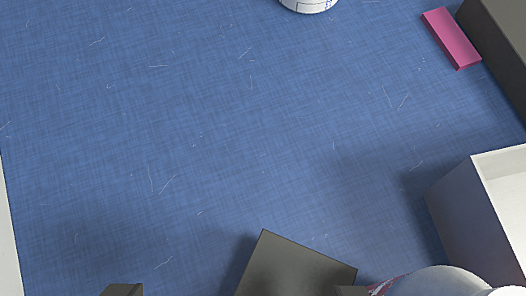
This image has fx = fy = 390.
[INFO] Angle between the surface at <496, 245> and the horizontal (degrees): 90°
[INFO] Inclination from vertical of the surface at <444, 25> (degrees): 90°
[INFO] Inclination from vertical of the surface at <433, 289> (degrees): 25°
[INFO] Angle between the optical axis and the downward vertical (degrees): 25°
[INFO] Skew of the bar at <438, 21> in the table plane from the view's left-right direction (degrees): 68°
